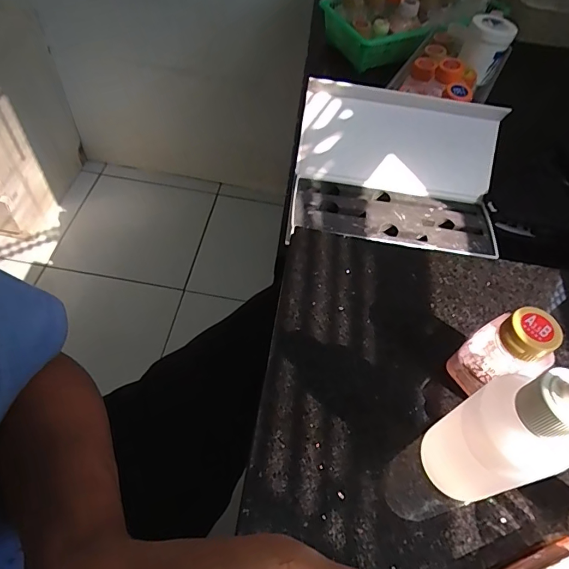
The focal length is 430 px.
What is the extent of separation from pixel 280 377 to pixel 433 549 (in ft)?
0.434

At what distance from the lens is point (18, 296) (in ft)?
0.931

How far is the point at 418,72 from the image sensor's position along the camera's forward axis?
21.65 inches

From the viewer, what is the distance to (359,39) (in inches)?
24.59

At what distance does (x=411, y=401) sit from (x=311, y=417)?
7.0 cm

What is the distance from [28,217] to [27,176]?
11.5cm

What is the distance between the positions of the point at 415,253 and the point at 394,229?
87 mm

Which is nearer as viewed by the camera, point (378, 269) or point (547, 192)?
point (378, 269)

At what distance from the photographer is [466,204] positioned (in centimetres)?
47.6

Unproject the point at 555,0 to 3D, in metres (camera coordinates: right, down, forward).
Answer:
(0.448, -0.470, 0.719)

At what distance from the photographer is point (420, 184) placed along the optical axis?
478 millimetres

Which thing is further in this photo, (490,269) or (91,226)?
(91,226)

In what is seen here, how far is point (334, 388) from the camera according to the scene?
11.49 inches

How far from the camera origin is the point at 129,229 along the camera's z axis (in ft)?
4.932

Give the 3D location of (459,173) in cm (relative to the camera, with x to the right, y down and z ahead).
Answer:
(19.2, -12.1, 47.6)

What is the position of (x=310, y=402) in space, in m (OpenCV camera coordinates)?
(0.017, 0.078, 0.283)

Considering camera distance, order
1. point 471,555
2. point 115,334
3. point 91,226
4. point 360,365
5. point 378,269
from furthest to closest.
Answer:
point 91,226
point 115,334
point 378,269
point 360,365
point 471,555

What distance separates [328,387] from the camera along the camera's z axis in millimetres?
292

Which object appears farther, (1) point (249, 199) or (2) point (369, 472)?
(1) point (249, 199)

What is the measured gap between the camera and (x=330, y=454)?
10.45 inches

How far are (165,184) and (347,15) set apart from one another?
95.9 centimetres

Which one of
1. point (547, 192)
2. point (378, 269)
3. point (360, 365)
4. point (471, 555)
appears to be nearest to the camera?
point (471, 555)

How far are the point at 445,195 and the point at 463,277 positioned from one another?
0.157 meters
